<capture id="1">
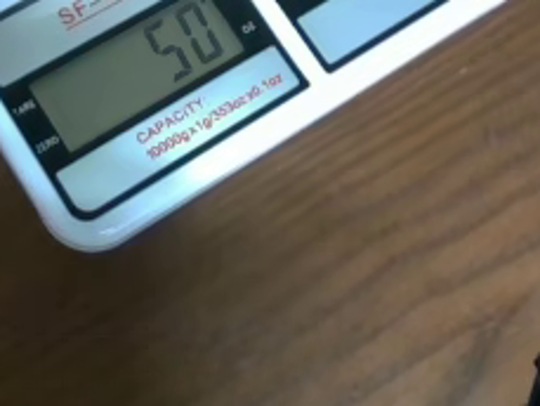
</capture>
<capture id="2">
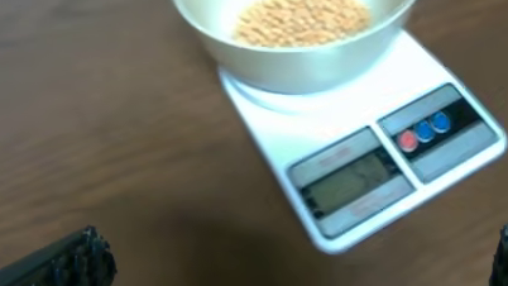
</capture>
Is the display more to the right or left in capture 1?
Left.
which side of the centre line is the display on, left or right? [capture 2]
Right.
